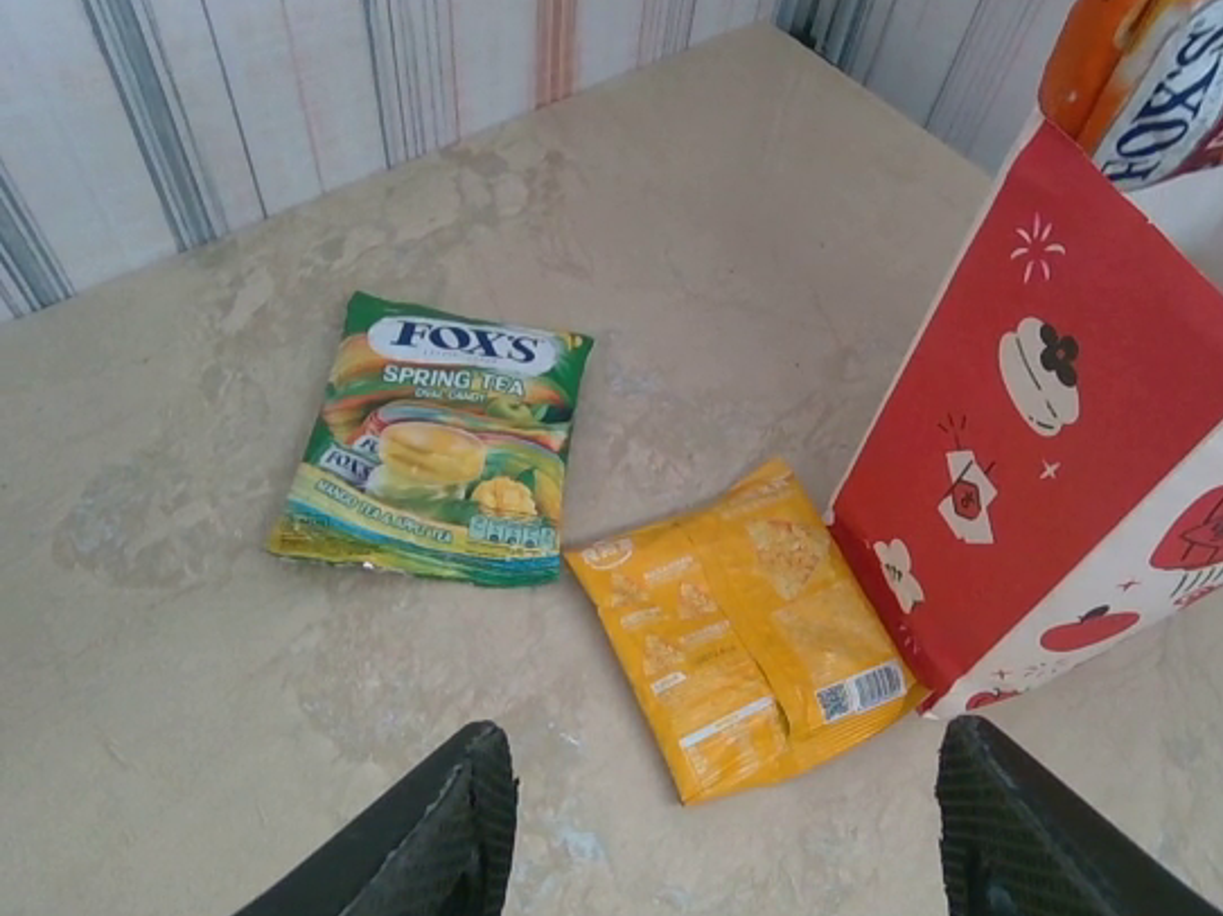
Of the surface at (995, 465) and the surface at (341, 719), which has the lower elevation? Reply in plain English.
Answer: It's the surface at (341, 719).
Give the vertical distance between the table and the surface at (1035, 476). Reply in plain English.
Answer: Its height is 16.1cm.
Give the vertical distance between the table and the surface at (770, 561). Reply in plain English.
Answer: It's 1.8cm up.
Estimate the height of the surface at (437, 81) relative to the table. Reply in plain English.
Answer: Its height is 4.8cm.
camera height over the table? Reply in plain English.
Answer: The camera is at 39.9cm.
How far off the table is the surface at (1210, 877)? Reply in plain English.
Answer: Its height is 0.0cm.
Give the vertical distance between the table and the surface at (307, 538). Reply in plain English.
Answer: It's 1.6cm up.
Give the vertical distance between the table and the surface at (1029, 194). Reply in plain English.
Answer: Its height is 23.9cm.
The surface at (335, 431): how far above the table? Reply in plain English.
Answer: Its height is 2.5cm.
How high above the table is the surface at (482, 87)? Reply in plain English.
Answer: Its height is 3.2cm.
